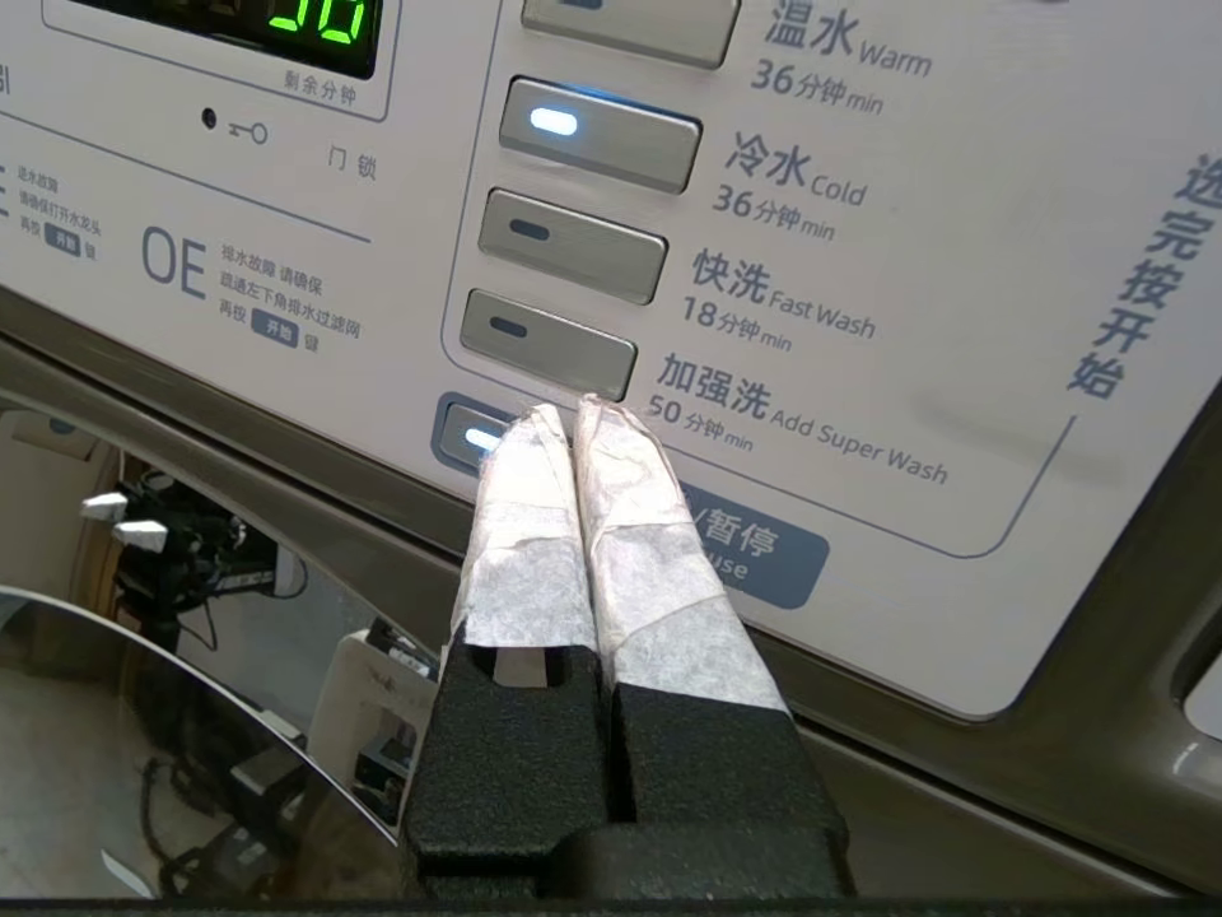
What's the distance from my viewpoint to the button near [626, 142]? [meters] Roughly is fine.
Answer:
~0.12 m
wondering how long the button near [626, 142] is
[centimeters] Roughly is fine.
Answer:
~3 cm
